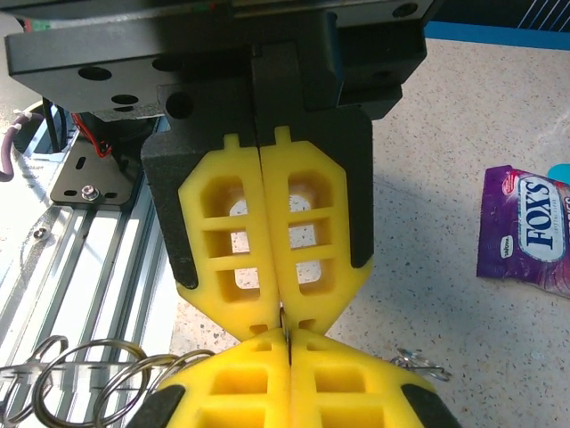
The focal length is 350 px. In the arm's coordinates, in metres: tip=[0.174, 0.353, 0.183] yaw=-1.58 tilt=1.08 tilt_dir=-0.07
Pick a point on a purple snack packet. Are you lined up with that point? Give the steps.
Purple snack packet: at (525, 205)
Going straight down, the gripper lands at: (262, 415)
Error right in the image: about 0.236 m
Error up in the image: about 0.169 m
Image right, in the arm's axes = (cos(yaw), sin(yaw)) = (cos(-1.58), sin(-1.58)) = (-0.009, -1.000)
Image up, in the arm's axes = (-sin(yaw), cos(yaw)) = (1.000, -0.009)
Move = error right * image right + error up * image up = 0.236 * (-0.009, -1.000) + 0.169 * (1.000, -0.009) = (0.167, -0.238) m
New position = tip + move = (0.174, 0.353) + (0.167, -0.238) = (0.341, 0.115) m
Length of the move = sqrt(0.167^2 + (-0.238)^2) = 0.291 m
Lined up (within 0.02 m)? 0.291 >= 0.02, so no
